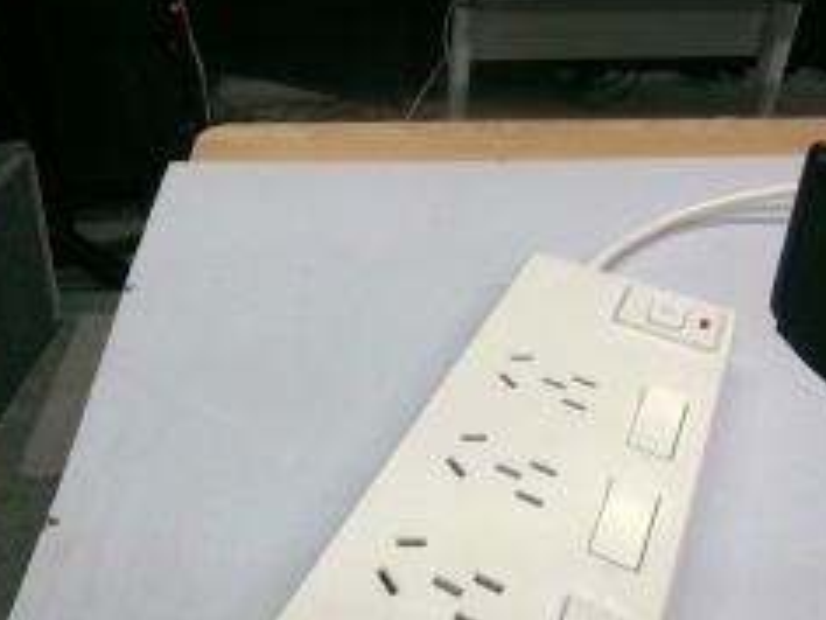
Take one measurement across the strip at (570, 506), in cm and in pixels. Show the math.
Real span ≈ 8.7 cm
Edges: (428, 406), (671, 577)
Span in the image = √((671 - 428)² + (577 - 406)²) = 297 px
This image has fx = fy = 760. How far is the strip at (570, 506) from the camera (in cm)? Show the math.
Distance = focal length · real span / span in the image = 760 · 8.7 / 297 = 22.3 cm
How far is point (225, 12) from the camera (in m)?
1.985
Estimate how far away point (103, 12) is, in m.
1.390
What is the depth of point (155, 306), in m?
0.346
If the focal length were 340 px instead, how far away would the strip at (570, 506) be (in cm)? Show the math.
Distance = focal length · real span / span in the image = 340 · 8.7 / 297 = 10.0 cm
